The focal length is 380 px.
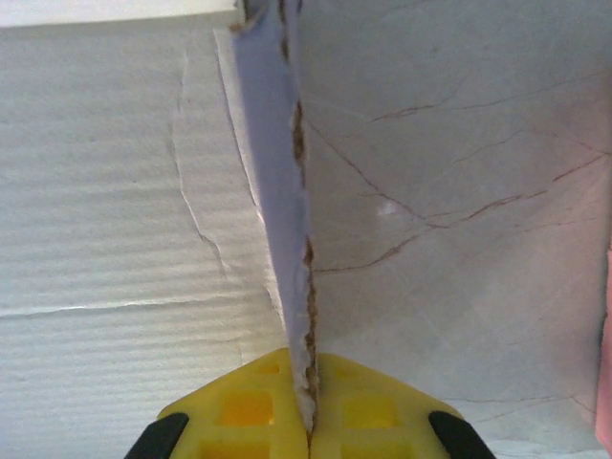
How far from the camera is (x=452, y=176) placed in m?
0.07

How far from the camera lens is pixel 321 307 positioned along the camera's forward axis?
0.306ft

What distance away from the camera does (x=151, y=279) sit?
86 mm

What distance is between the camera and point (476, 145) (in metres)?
0.07

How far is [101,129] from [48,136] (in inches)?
0.39

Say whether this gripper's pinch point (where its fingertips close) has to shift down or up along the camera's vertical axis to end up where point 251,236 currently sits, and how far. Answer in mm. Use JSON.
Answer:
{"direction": "up", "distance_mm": 34}

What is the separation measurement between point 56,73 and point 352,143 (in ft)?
0.17

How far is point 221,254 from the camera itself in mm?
83

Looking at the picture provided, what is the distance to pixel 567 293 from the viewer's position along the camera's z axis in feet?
0.31

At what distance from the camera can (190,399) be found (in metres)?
0.07

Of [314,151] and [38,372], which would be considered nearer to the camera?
[314,151]

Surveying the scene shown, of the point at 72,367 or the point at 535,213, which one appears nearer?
the point at 535,213

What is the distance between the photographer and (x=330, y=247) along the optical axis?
0.274ft

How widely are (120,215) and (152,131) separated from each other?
0.80 inches

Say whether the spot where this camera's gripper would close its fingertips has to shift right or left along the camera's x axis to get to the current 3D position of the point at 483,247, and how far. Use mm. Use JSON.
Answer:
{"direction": "right", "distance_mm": 40}

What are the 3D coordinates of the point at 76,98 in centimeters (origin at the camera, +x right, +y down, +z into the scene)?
(-3.8, -2.2, 6.3)

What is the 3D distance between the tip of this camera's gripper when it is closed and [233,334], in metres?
0.02

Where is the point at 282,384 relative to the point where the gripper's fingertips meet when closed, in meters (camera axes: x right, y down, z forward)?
(-0.005, -0.005, -0.019)

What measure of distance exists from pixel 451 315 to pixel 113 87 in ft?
0.30

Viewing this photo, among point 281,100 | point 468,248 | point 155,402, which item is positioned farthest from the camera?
point 155,402

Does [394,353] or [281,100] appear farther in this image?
[394,353]

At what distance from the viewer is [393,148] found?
0.234ft

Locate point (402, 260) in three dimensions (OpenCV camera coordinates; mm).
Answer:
(23, 7, 86)

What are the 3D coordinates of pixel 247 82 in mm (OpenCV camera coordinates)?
(-9, -25, 63)

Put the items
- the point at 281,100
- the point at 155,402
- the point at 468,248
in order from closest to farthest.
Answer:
the point at 281,100
the point at 468,248
the point at 155,402

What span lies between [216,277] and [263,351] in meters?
0.03
